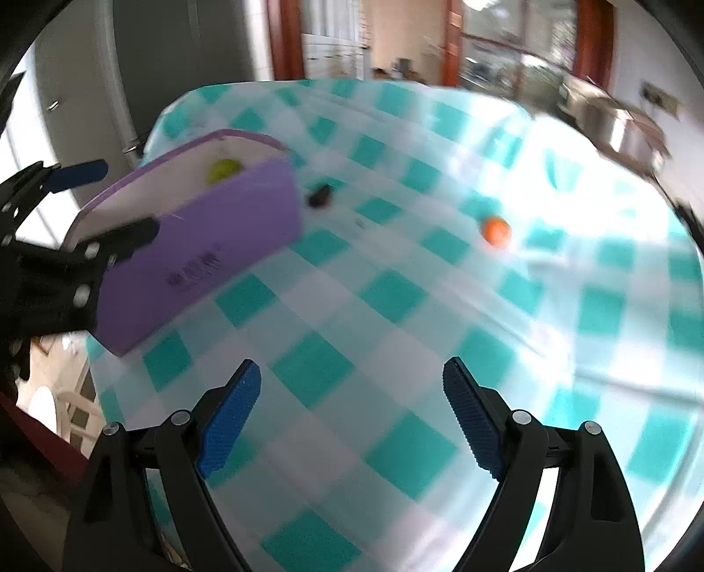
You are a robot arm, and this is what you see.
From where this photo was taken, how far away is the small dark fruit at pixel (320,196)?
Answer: Approx. 37 cm
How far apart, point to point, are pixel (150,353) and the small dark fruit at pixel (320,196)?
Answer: Approx. 30 cm
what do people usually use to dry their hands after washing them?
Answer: A towel
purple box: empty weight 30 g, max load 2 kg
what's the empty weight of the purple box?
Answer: The purple box weighs 30 g empty.
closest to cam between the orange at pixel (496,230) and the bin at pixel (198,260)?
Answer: The bin
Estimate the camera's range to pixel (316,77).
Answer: Approx. 127 cm
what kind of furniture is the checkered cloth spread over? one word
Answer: Table
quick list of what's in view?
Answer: A purple box with a yellow-green round item inside, a small dark object, an orange round fruit, a checkered cloth, a metal pot and black gripper parts.
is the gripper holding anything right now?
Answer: No, the jaws are open and empty.
